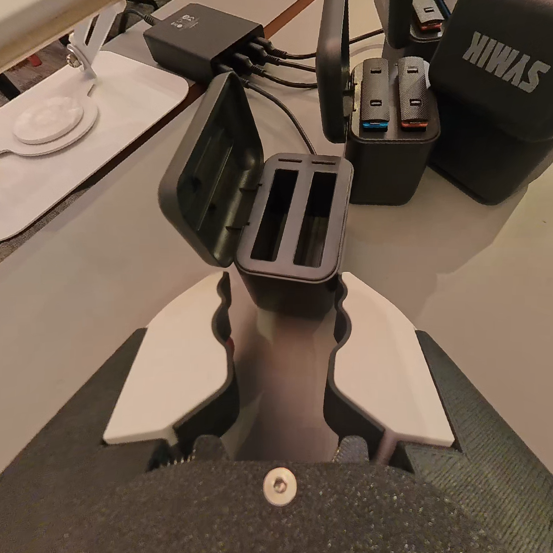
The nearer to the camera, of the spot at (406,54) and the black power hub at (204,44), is the spot at (406,54).
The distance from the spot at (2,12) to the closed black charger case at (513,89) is 23 centimeters.
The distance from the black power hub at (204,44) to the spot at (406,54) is 18 centimeters.
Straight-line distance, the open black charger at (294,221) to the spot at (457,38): 12 centimeters.
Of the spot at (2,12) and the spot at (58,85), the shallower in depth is the spot at (2,12).
